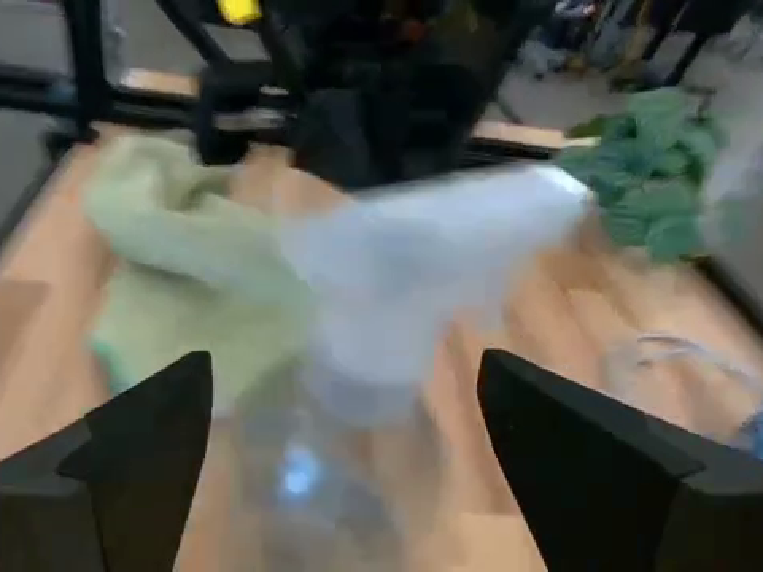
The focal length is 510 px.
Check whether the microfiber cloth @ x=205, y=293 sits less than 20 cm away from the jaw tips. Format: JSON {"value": false}
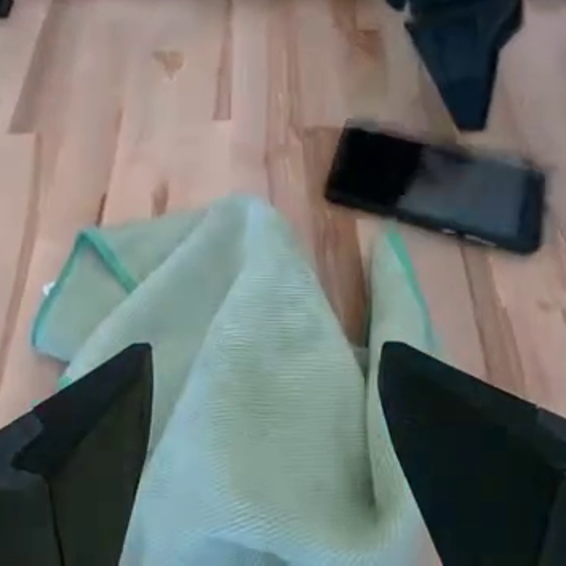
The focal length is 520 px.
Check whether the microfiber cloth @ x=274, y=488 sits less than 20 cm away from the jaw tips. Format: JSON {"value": true}
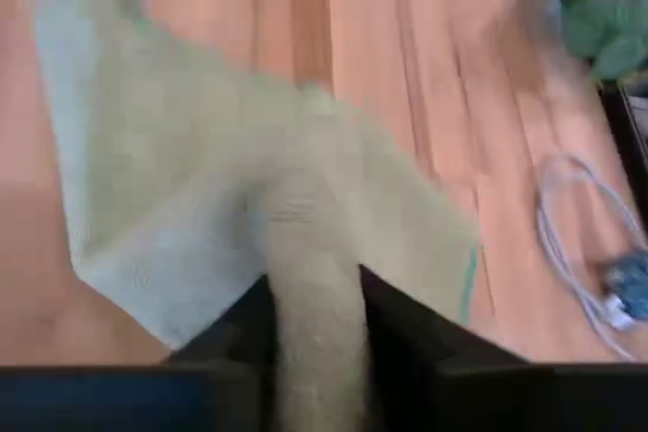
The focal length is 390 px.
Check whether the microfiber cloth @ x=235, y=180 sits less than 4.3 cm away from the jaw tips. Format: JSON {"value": false}
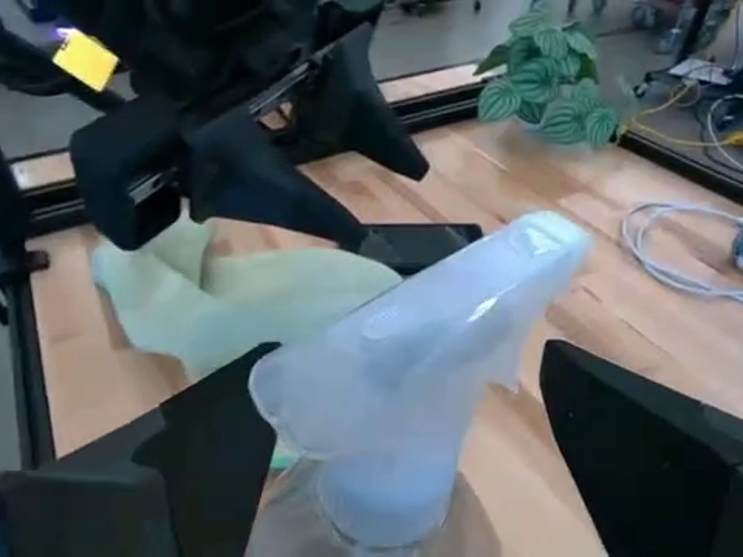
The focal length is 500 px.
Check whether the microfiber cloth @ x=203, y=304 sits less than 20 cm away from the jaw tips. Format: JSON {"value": false}
